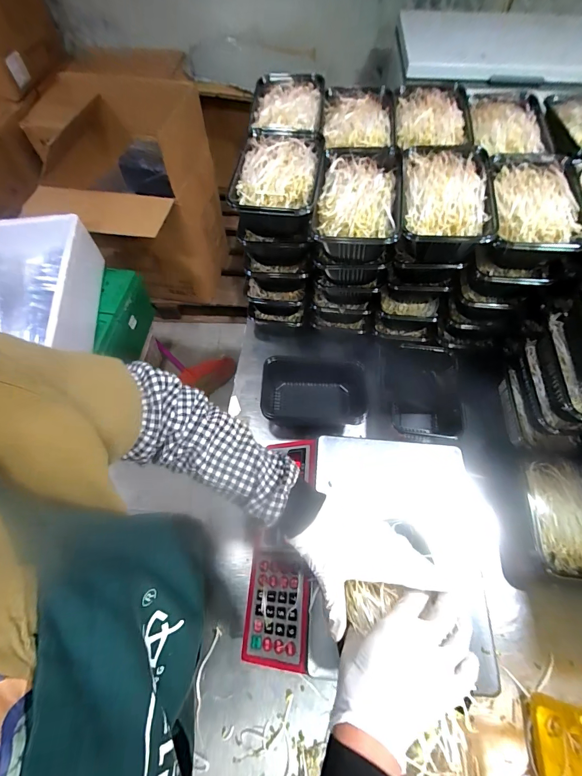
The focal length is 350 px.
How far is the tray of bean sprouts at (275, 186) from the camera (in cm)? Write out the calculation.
Edges: (276, 134), (276, 238)
Actual span ≈ 15.7 cm
Apparent span = 238 - 134 = 104 px
Distance from the camera = focal length · actual span / apparent span = 350 · 15.7 / 104 = 52.8 cm
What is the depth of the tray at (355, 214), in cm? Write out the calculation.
Edges: (354, 152), (354, 263)
Actual span ≈ 16.3 cm
Apparent span = 263 - 152 = 111 px
Distance from the camera = focal length · actual span / apparent span = 350 · 16.3 / 111 = 51.4 cm
